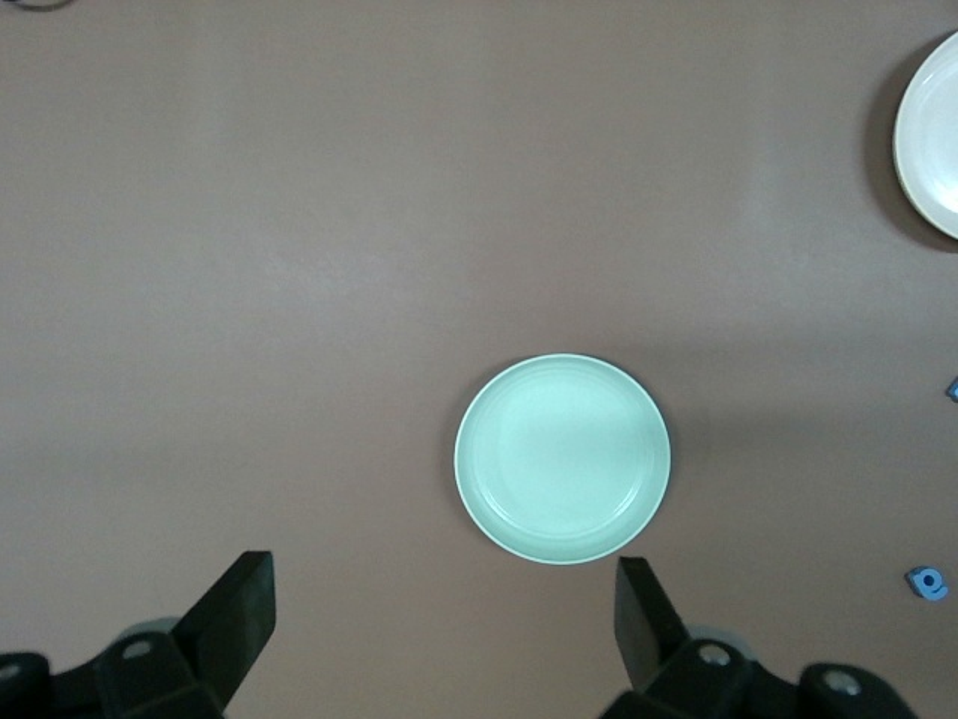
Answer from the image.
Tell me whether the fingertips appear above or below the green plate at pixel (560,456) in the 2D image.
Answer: below
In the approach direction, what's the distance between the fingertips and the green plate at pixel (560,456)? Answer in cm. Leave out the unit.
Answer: 39.2
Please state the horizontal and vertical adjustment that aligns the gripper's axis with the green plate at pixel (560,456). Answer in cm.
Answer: right: 8.4, then down: 5.9
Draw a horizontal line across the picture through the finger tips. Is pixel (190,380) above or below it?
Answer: above
